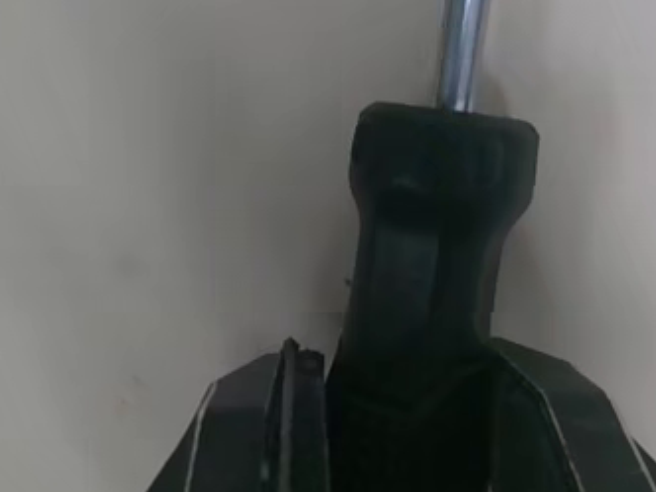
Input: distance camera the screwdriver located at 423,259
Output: 8.2cm
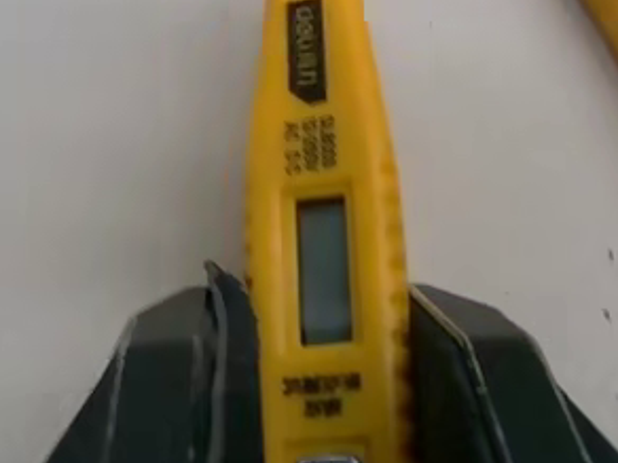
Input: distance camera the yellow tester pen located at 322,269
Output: 9.2cm
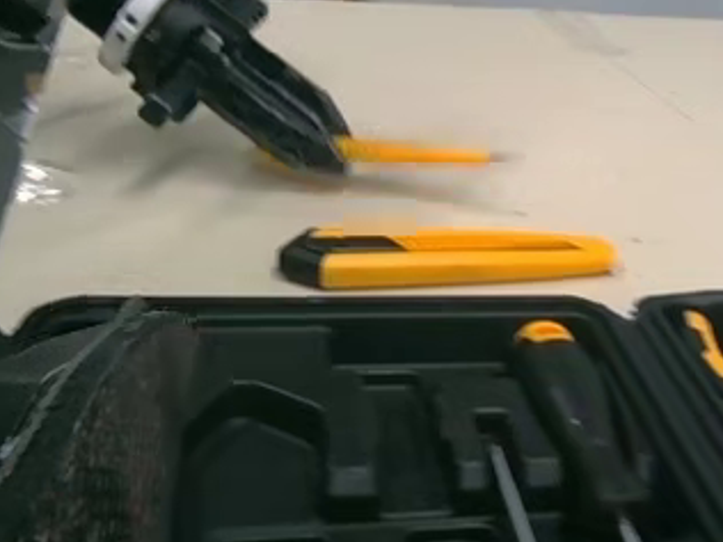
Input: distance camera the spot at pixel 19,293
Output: 34.2cm
